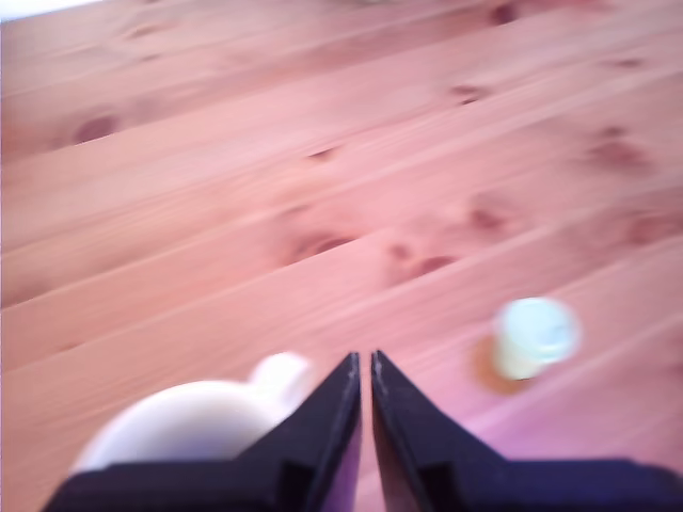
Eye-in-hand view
the spot at pixel column 298, row 194 distance from viewpoint ... 0.358 metres
closest between the spot at pixel column 300, row 445 and the spot at pixel column 534, row 368 ... the spot at pixel column 300, row 445
farther of the spot at pixel column 201, row 414 and the spot at pixel column 369, row 238 ... the spot at pixel column 369, row 238
lens-to-spot at pixel column 548, row 104 distance ... 0.419 metres
measured depth of the spot at pixel column 226, row 88 ... 0.435 metres
